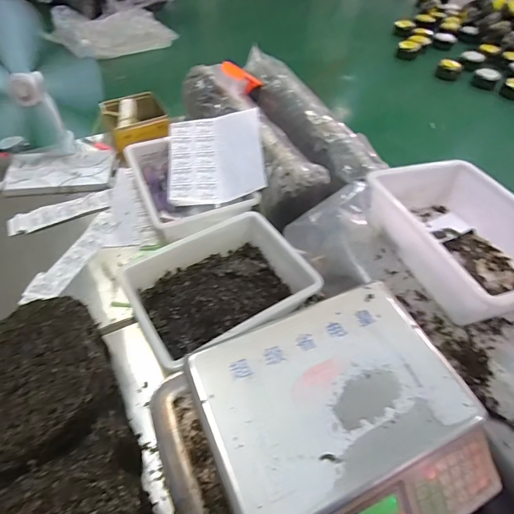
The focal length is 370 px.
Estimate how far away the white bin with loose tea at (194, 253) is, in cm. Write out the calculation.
Opposite edges: (139, 327), (294, 248)
Physical span ≈ 38.5 cm
Span in the image = √((294 − 139)² + (327 − 248)²) = 174 px
Distance from the camera = focal length × physical span / span in the image = 370 × 38.5 / 174 = 81.9 cm
